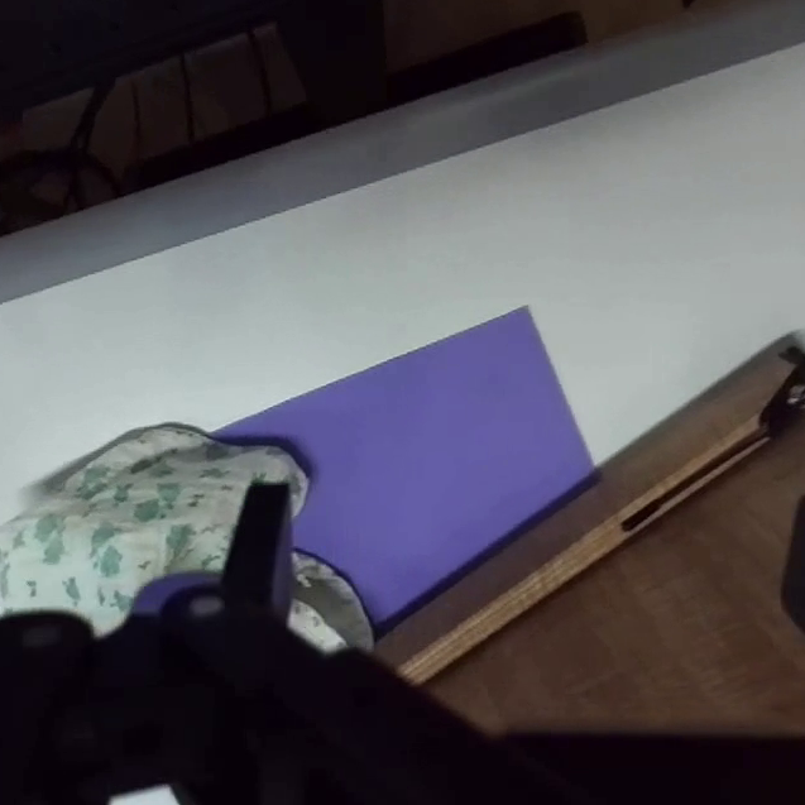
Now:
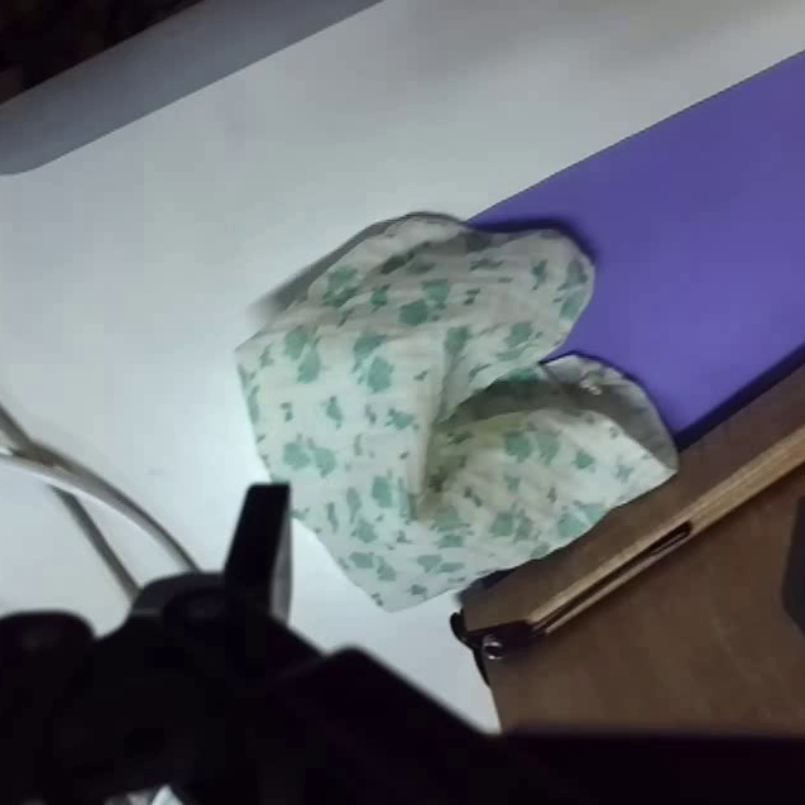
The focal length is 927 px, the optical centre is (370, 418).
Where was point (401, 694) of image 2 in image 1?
on the gripper
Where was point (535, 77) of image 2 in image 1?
[269, 327]
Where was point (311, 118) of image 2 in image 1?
[86, 340]
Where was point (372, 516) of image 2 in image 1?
hidden
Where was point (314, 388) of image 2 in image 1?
[56, 569]
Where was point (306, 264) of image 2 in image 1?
[71, 459]
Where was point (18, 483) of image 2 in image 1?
out of view
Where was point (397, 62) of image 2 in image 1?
[160, 304]
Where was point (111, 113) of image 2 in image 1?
out of view
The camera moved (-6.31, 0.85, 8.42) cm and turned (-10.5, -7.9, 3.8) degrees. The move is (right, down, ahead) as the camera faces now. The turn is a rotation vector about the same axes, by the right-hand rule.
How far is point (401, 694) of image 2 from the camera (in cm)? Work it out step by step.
Match in image 1: it moves with the camera, so can't triangulate
Depth by eye ≈ 9.2 cm
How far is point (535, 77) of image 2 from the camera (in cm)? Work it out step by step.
Match in image 1: (269, 327)
Lens distortion: small
Corrected for the turn = (269, 327) rotated by (10.5, 7.9, -3.8) degrees = (384, 154)
Parallax in x = 384 - 535 = -151 px
Pixels from centre = 384 - 370 = 14 px
Depth = (focal length * move right - pixels from centre * move ahead) / parallax = (927 * (-6.31) - 14 * 8.42) / (-151) = (-5849.37 - 117.88) / (-151) = -5967.25 / (-151) = 39.5 cm
